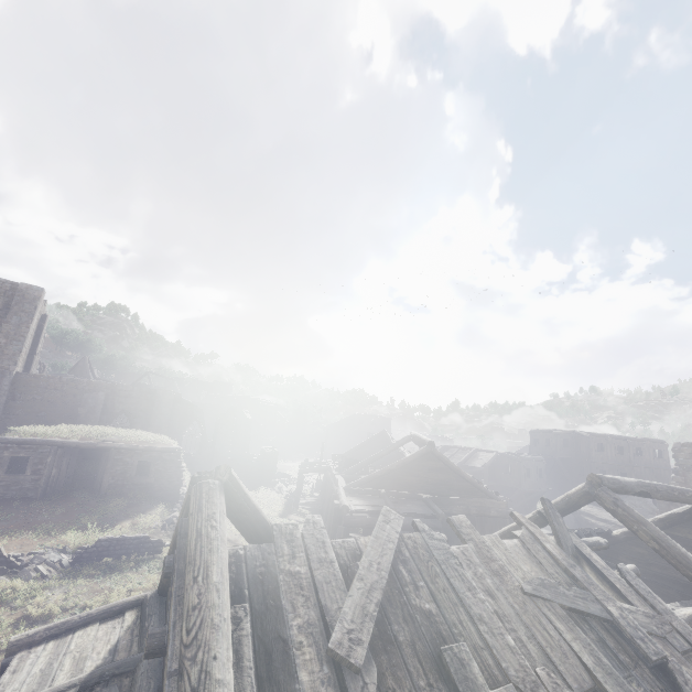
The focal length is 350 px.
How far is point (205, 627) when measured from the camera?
329 cm

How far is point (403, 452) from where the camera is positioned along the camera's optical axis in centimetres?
2944

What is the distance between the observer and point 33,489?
17277 mm

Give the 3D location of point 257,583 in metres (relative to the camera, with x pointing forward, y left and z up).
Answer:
(4.09, 1.03, -2.78)

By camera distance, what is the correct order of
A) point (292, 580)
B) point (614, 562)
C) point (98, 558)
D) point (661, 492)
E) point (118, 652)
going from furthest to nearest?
point (98, 558), point (614, 562), point (661, 492), point (118, 652), point (292, 580)

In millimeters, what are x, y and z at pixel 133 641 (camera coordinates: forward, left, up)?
(6446, 3902, -5462)

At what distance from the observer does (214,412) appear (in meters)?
49.1

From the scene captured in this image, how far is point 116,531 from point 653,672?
17866mm

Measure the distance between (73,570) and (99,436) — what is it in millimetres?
8367

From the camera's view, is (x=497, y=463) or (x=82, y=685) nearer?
(x=82, y=685)

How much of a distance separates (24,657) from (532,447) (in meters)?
47.8

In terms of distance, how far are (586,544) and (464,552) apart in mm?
3058

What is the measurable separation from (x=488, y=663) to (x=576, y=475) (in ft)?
143

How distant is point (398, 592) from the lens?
15.0 ft

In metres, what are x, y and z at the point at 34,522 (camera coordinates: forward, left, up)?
(15.53, 13.79, -7.89)

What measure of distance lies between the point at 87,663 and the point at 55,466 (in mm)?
16008

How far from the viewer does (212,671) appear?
3.01 m

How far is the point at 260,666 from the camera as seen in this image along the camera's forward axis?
3382 millimetres

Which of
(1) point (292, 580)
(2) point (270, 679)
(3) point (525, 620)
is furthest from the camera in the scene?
(3) point (525, 620)

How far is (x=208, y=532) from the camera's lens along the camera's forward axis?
13.6ft

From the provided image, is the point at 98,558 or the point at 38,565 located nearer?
the point at 38,565

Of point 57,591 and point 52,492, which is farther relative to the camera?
point 52,492

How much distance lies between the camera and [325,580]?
171 inches
